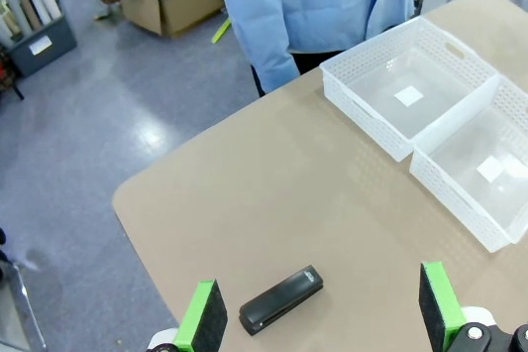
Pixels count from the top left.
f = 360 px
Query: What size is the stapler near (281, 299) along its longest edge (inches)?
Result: 4.6 inches.
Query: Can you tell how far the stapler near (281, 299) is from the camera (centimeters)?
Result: 43.3 centimeters.
